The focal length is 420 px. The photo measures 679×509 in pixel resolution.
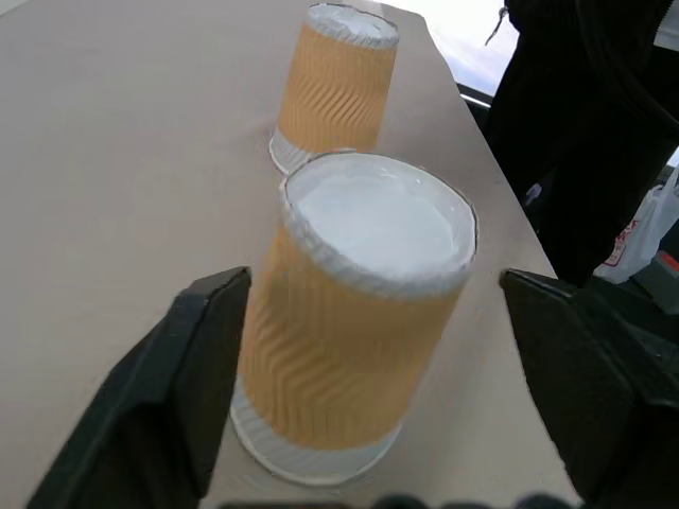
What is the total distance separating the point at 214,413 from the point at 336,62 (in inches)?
7.60

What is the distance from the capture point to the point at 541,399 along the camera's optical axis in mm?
82

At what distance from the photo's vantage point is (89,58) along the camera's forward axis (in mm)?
293

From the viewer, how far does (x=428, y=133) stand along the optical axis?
1.154ft

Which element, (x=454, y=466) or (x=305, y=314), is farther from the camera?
(x=454, y=466)

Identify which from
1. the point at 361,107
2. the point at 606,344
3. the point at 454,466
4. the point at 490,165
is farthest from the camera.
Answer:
the point at 490,165

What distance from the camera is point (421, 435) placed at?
15.1 centimetres

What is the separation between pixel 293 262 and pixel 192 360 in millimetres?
41

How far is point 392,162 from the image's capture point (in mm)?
127

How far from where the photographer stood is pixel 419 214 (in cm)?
11.3

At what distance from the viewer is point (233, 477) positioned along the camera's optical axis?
12.7cm

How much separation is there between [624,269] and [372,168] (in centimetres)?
114.9

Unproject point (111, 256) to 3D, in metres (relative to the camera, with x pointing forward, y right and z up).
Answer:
(0.176, -0.096, 0.000)

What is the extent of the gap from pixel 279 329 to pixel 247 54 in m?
0.33

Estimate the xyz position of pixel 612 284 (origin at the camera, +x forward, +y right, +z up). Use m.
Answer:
(1.118, 0.741, -0.077)

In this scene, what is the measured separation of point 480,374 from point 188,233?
14.4 cm

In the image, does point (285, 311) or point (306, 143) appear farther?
point (306, 143)

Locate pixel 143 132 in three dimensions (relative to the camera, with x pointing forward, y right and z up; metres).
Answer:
(0.247, -0.116, 0.074)

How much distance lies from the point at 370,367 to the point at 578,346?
0.05 m

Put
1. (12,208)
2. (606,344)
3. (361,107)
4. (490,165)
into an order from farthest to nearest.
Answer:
(490,165) → (361,107) → (12,208) → (606,344)

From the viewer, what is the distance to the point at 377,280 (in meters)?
0.09

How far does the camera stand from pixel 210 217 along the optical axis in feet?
0.68

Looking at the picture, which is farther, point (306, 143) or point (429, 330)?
point (306, 143)
